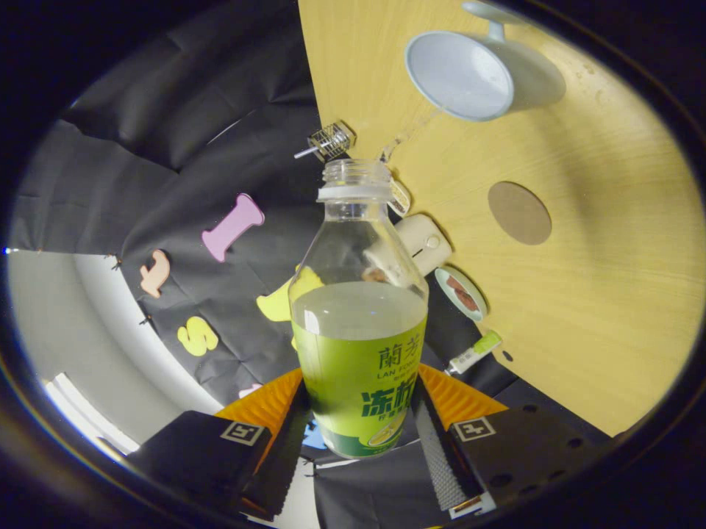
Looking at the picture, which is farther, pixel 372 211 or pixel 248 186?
pixel 248 186

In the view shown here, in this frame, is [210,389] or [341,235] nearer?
[341,235]

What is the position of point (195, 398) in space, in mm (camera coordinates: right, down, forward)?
(-1015, 974, 1003)

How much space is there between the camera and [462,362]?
66.6 cm

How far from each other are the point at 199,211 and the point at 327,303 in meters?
0.946

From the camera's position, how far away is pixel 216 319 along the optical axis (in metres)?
0.858

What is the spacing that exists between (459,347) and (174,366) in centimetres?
152.1

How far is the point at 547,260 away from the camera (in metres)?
0.270

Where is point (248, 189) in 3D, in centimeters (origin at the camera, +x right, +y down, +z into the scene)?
(-37.7, -31.2, 76.2)

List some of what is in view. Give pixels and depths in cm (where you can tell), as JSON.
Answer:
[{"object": "green white tube", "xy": [475, 353], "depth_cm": 68.4}, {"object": "wooden desk", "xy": [612, 242]}]

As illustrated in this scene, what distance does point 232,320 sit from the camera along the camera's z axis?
862mm

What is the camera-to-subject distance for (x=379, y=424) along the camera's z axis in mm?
98

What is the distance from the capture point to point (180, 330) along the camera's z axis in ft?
2.814

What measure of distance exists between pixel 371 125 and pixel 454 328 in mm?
806

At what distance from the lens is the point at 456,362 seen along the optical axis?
678 mm

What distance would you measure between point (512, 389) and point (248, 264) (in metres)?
1.209

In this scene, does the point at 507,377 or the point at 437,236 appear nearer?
the point at 437,236

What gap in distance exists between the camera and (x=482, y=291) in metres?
0.577
